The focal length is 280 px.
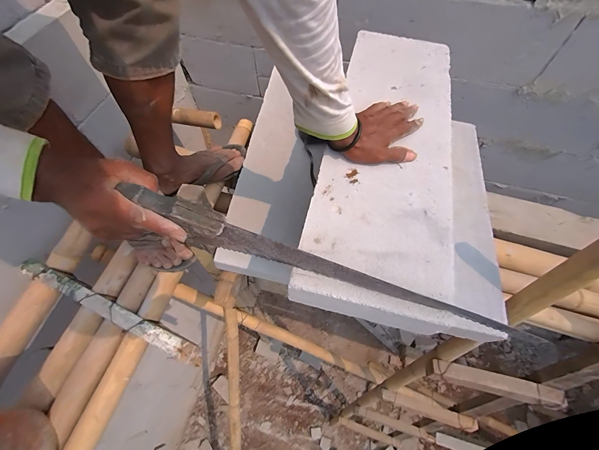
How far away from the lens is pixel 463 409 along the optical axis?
1.180 m

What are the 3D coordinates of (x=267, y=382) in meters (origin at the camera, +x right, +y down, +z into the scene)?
(-0.303, 1.471, 2.577)

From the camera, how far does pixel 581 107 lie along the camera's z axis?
0.835m

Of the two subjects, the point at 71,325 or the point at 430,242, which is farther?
the point at 71,325

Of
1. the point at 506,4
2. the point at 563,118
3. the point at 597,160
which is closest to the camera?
the point at 506,4

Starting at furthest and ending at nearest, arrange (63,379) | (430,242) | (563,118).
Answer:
1. (563,118)
2. (63,379)
3. (430,242)

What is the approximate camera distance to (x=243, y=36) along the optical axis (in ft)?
3.245

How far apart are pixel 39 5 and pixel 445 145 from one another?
3.403ft

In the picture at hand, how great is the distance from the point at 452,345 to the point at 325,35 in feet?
3.009

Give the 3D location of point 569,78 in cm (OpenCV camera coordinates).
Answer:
(77.5, -42.1, 79.0)

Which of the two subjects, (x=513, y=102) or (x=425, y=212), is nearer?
(x=425, y=212)

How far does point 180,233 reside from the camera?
28.9cm

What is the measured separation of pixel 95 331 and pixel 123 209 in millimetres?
472

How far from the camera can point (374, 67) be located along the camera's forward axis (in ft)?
1.870

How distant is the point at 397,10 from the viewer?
760 mm

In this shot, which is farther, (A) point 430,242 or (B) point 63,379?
(B) point 63,379

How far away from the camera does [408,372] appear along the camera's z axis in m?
1.031

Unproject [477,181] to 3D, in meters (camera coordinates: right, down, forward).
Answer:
(0.469, -0.114, 0.723)

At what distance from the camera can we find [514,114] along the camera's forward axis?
0.926 m

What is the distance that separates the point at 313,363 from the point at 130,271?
2.322 m

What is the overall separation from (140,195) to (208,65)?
1.099 metres

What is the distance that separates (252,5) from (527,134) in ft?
3.667

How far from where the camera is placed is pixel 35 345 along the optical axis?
0.813m
